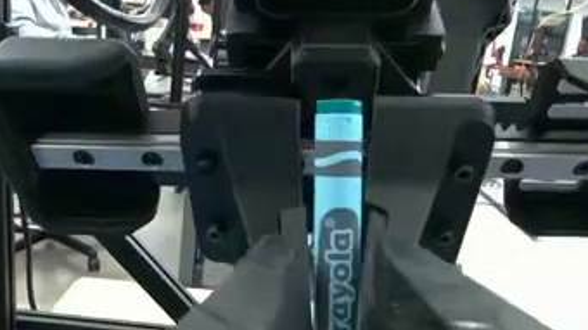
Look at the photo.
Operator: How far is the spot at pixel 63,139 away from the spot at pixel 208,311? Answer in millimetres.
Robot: They're about 106 mm apart.
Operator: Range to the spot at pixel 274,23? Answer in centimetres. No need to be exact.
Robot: About 16 cm from the camera.
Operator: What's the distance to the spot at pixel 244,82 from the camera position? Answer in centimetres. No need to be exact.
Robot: About 15 cm.
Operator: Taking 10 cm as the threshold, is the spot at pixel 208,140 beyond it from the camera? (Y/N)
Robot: Y
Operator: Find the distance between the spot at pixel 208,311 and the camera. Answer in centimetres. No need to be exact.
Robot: 7 cm from the camera.
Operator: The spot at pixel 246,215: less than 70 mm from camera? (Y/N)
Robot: N
